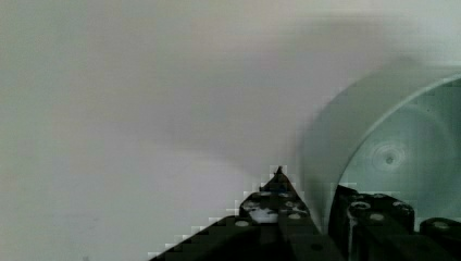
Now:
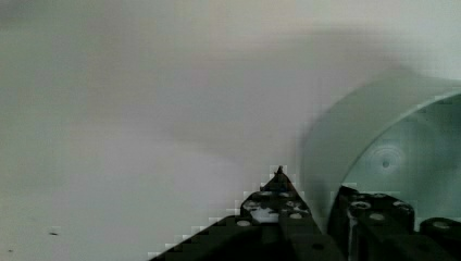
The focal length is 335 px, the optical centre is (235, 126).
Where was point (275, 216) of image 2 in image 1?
on the gripper
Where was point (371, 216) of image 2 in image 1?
on the gripper
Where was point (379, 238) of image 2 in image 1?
on the gripper
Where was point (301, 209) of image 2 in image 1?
on the gripper
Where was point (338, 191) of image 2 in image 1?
on the gripper
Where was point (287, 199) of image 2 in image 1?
on the gripper
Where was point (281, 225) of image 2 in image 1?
on the gripper
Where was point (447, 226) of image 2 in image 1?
on the gripper
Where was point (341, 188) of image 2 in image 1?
on the gripper
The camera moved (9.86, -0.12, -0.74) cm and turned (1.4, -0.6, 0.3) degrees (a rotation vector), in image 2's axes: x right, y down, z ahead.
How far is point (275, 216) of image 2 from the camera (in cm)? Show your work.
In image 1: it moves with the camera, so can't triangulate
Estimated depth ≈ 11.4 cm
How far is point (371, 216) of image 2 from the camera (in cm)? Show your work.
In image 1: it moves with the camera, so can't triangulate
Estimated depth ≈ 11.6 cm
